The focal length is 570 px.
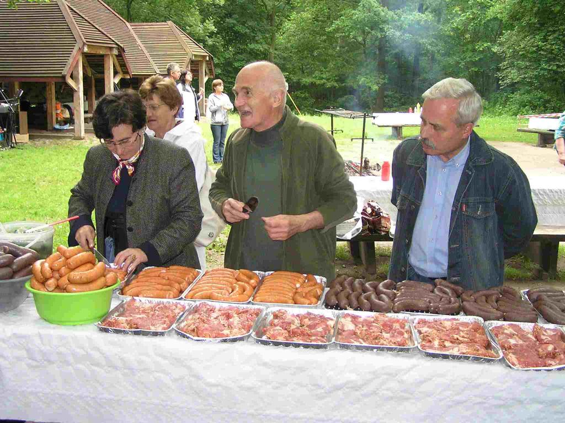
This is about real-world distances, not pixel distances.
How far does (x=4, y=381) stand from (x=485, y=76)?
131ft

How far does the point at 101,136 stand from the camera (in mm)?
3279

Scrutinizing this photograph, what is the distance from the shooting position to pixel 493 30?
37.8 m

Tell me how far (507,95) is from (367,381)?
35449mm

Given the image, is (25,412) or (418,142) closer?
(25,412)

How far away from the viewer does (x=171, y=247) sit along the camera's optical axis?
3.32 metres

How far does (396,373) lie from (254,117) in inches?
69.3

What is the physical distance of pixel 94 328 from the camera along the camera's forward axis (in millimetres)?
2523

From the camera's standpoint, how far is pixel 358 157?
15898 millimetres

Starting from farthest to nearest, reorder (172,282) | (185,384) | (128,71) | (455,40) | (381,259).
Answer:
(455,40) → (128,71) → (381,259) → (172,282) → (185,384)

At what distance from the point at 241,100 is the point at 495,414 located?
2.12 m

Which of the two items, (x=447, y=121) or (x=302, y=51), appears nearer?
(x=447, y=121)

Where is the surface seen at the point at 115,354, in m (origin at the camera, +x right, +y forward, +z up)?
(-0.71, 2.43, -0.61)

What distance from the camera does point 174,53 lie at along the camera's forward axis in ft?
91.4

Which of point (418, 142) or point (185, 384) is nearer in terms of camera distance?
point (185, 384)

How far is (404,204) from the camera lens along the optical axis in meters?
3.46

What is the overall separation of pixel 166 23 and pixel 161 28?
0.37 metres

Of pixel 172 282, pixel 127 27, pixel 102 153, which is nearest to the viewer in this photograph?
pixel 172 282

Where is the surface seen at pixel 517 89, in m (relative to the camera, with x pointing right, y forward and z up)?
(14.07, 34.31, 7.30)

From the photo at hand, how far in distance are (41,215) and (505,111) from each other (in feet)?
95.3

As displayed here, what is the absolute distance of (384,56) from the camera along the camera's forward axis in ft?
126

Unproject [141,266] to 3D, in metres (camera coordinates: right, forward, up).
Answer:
(-0.87, 3.56, -0.34)

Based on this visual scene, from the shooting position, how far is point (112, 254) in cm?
357
